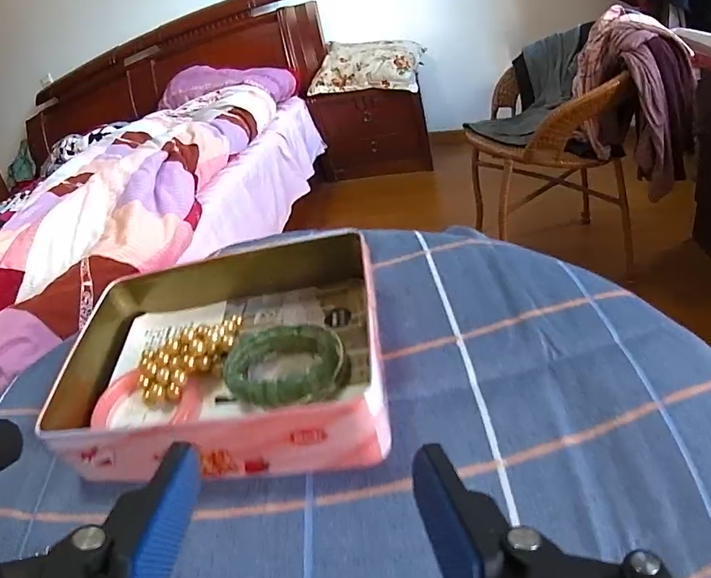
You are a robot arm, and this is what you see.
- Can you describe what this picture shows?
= A robot gripper is over a table with a blue checked cloth and an open pink tin of jewelry, in a bedroom with a bed, a nightstand and a wicker chair.
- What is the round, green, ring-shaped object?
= A green bangle
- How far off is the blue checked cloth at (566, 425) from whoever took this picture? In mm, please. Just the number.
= 193
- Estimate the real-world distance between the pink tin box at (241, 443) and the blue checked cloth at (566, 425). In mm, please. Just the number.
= 158
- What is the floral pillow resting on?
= The dark wooden nightstand
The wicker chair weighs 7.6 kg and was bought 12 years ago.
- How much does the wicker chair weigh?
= The wicker chair weighs 7.6 kg.
